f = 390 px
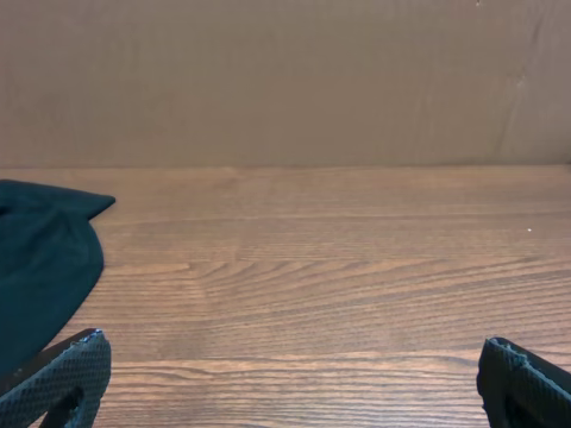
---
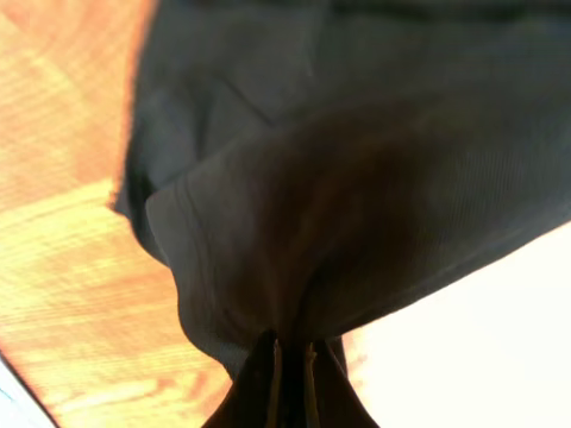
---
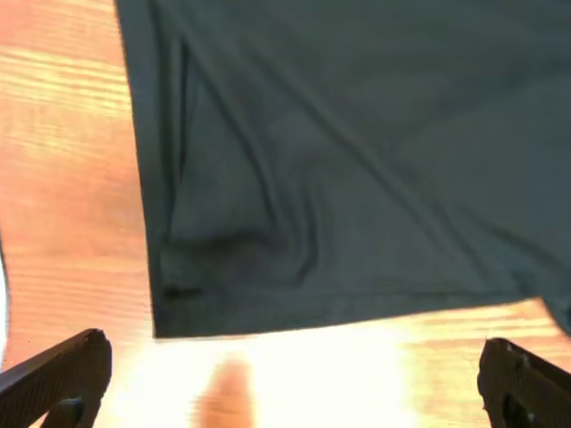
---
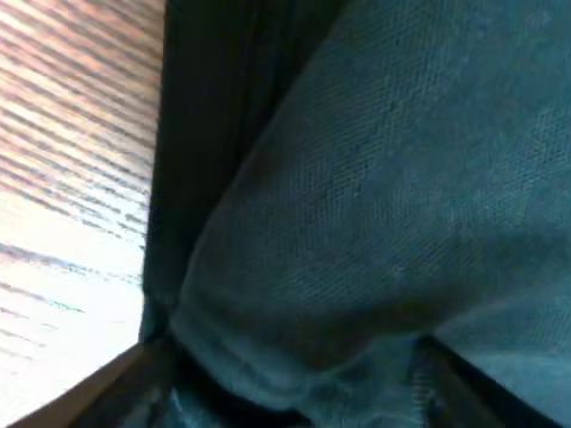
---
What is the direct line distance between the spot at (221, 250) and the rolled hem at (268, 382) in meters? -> about 0.040 m
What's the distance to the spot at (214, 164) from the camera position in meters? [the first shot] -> about 0.616 m
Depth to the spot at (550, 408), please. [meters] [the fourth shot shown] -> about 0.107 m
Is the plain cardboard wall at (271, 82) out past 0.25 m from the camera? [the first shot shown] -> yep
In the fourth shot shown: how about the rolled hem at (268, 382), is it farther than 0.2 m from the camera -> nope
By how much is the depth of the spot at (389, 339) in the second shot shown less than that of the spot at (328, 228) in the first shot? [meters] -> 0.200 m
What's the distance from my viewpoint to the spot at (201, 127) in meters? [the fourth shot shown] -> about 0.073 m
